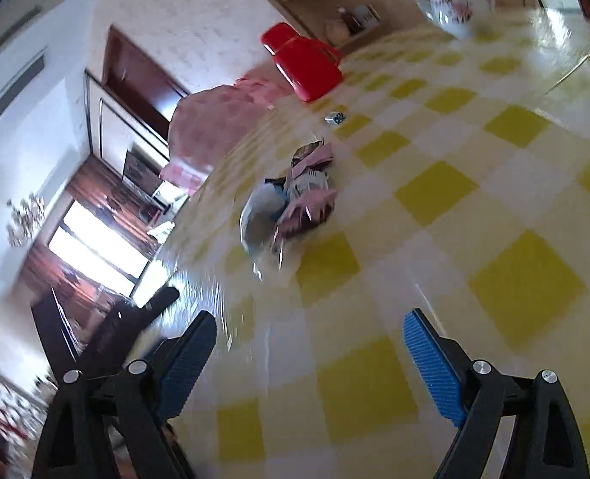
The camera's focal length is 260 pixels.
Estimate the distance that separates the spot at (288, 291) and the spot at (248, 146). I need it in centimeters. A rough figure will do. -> 65
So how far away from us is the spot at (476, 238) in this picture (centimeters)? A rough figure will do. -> 14
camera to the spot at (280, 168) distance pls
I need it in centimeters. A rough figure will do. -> 45
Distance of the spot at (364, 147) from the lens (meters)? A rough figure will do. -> 0.31
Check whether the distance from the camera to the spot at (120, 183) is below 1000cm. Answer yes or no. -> Yes
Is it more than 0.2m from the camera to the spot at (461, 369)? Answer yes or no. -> No
